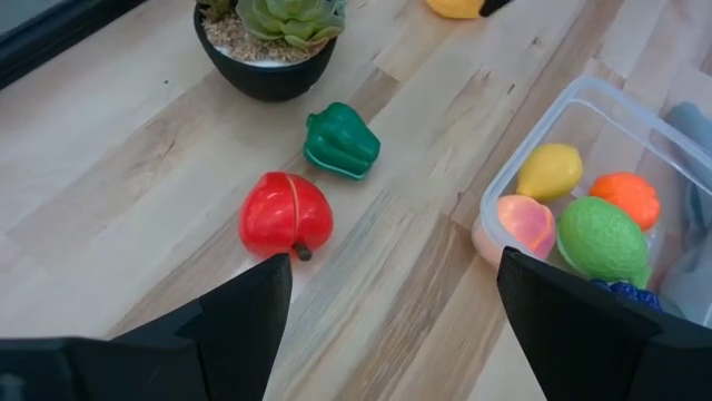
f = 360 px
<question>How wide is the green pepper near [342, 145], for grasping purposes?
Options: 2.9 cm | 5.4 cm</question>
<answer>5.4 cm</answer>
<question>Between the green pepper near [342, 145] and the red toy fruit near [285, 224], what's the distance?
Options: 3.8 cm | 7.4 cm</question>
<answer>7.4 cm</answer>
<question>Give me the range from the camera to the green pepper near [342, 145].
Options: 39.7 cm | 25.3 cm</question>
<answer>25.3 cm</answer>
